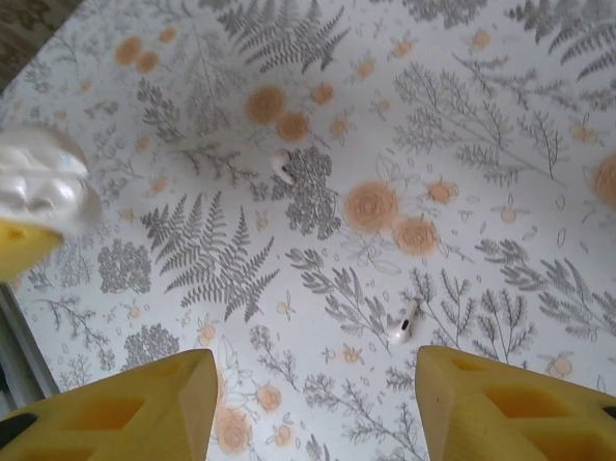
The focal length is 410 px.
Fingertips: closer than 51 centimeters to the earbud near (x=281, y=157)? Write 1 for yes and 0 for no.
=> 1
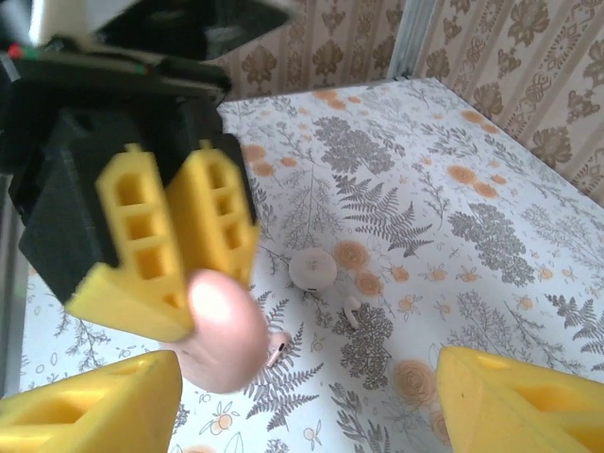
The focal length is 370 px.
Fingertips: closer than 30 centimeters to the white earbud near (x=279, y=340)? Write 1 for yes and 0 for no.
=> 1
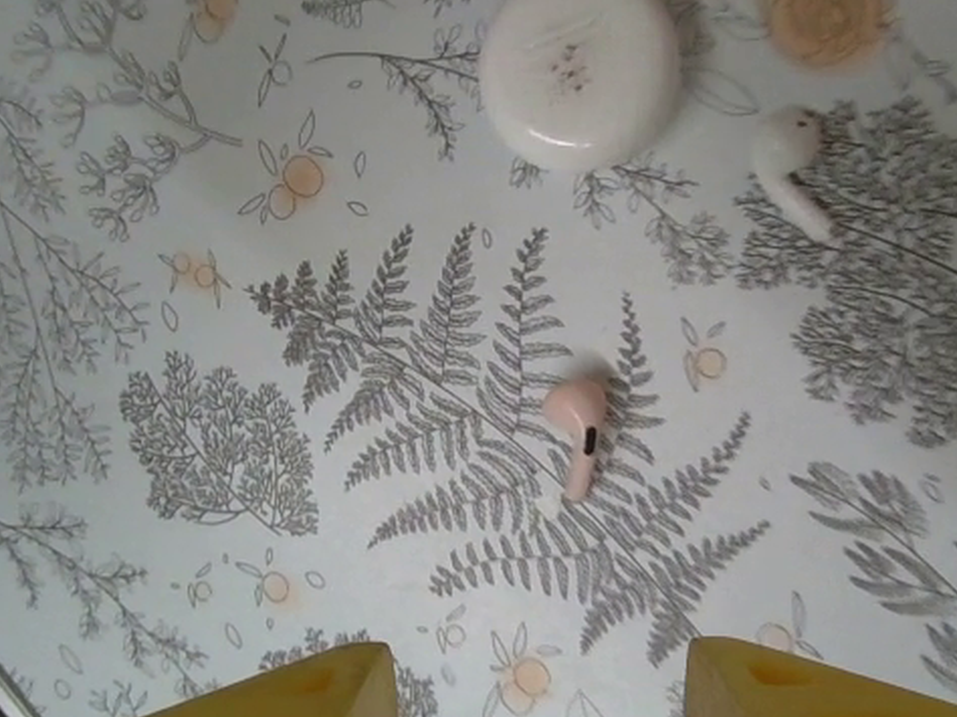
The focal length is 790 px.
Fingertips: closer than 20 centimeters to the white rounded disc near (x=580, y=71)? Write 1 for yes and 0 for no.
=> 1
